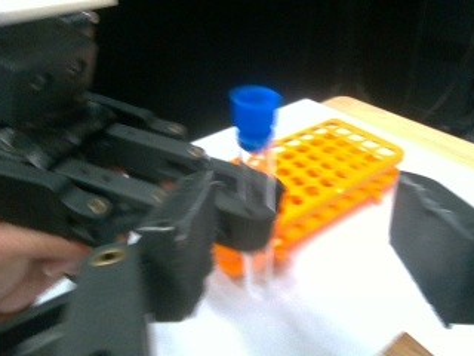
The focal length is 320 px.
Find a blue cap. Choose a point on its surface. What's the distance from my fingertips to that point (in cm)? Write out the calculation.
Where the fingertips would meet: at (297, 196), depth ≈ 11.2 cm
Blue cap: at (255, 100), depth ≈ 11.1 cm
Ahead = object depth - fingertip depth = 11.1 - 11.2 = -0.1 cm
Right of the fingertips ≈ -1.5 cm
Down from the fingertips ≈ -3.3 cm
Distance = sqrt(ahead^2 + right^2 + down^2) = sqrt((-0.1)^2 + (-1.5)^2 + (-3.3)^2) = 3.6 cm
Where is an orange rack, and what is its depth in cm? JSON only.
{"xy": [336, 160], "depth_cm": 35.9}
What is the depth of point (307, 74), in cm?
156.4
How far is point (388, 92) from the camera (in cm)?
153.4
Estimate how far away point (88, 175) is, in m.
0.130
